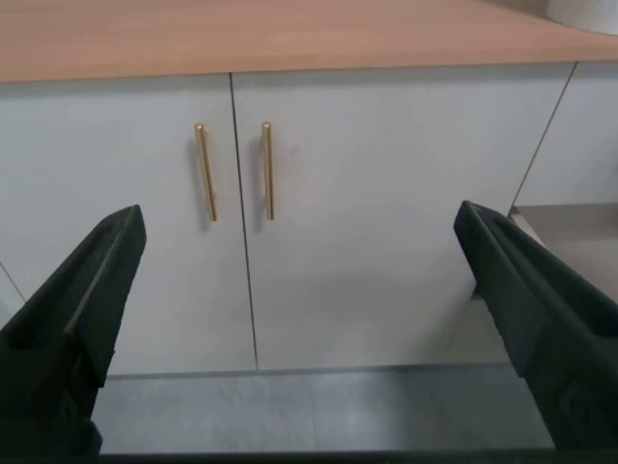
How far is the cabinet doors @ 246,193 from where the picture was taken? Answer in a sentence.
The distance from the camera to the cabinet doors @ 246,193 is 59.6 cm.
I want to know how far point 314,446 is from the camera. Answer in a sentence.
The photo places point 314,446 at a depth of 92.8 cm.
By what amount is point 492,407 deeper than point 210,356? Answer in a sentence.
Point 492,407 sits deeper in the scene than point 210,356, by 14.9 cm.
